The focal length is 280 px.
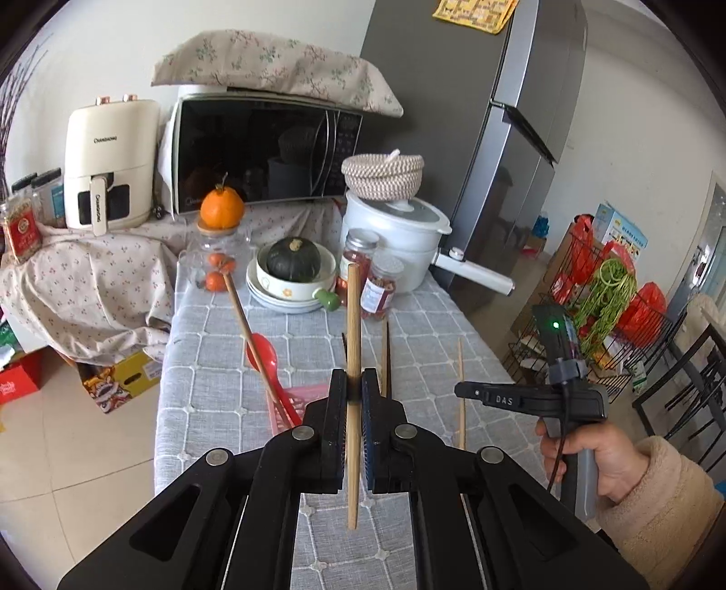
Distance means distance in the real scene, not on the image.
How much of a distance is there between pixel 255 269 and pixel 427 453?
0.495 metres

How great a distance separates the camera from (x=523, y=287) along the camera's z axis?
1.781 metres

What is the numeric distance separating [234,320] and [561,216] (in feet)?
9.467

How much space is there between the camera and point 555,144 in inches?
31.58

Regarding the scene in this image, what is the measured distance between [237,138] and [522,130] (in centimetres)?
73.2

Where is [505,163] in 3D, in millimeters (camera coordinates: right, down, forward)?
(400, -380, 589)

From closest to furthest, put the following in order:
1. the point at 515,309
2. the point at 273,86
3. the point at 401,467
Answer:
the point at 401,467 → the point at 273,86 → the point at 515,309

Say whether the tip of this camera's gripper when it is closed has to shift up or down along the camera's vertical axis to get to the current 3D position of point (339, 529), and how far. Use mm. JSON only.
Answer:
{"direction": "down", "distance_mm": 213}

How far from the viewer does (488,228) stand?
2.478 feet

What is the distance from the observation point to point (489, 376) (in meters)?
0.481

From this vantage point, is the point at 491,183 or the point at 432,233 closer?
the point at 432,233

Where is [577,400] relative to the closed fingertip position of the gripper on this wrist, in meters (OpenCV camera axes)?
(0.187, 0.044, 0.038)

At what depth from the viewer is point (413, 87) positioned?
25.27 inches

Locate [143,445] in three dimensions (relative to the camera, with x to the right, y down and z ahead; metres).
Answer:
(-0.519, 0.341, 0.470)

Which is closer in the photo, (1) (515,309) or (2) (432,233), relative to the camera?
(2) (432,233)

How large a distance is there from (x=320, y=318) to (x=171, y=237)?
384 millimetres

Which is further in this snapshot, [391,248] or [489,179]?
[489,179]

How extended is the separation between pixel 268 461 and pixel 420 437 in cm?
4.4

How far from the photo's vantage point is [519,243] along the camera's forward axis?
1.197 m

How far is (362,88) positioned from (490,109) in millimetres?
330

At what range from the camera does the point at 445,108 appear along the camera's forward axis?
0.603 meters

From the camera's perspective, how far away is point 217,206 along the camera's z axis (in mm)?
407

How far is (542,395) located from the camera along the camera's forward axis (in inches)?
7.53

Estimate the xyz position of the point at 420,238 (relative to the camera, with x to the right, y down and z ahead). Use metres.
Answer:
(0.130, -0.134, 0.533)

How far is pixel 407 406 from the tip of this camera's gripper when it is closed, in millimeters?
305

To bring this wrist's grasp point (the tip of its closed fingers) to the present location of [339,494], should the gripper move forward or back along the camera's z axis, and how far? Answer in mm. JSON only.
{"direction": "forward", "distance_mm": 142}

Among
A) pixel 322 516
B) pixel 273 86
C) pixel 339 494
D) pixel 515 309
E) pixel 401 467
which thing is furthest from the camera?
pixel 515 309
